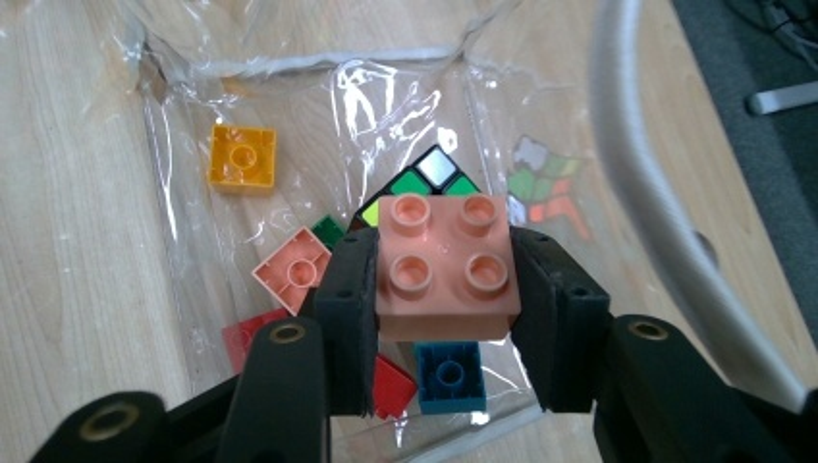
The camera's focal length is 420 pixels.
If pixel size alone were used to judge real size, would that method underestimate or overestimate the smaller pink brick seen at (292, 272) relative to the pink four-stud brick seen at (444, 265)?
underestimate

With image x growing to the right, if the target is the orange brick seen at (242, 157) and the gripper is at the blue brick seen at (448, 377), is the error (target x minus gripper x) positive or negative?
negative

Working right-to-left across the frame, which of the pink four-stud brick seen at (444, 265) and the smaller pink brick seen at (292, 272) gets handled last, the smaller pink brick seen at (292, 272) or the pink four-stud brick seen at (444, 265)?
the smaller pink brick

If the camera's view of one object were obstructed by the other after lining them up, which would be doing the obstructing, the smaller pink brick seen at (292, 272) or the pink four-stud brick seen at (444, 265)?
the pink four-stud brick

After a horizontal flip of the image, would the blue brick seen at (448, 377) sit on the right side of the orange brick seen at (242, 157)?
no

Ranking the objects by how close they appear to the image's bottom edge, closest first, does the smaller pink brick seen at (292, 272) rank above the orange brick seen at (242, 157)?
yes

